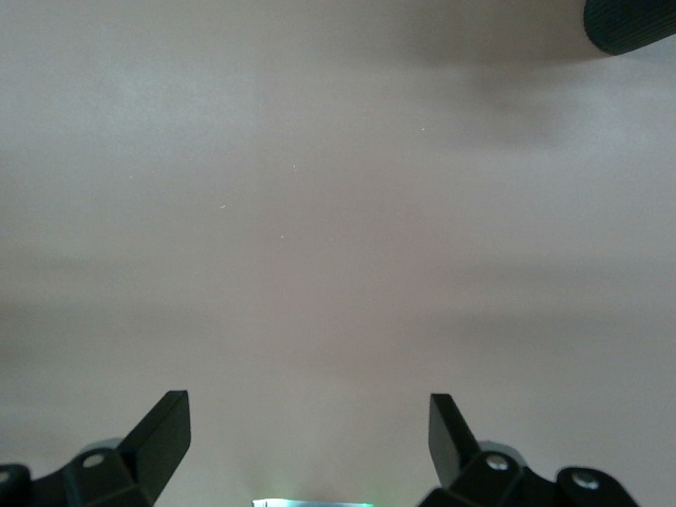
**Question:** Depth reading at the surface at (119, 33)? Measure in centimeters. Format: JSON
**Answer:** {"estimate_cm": 51.2}

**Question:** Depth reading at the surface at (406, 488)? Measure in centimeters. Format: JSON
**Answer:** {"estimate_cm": 65.0}

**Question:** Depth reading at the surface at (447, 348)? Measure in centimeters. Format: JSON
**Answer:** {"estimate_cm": 59.3}

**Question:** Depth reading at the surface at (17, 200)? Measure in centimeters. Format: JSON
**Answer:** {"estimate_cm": 56.4}

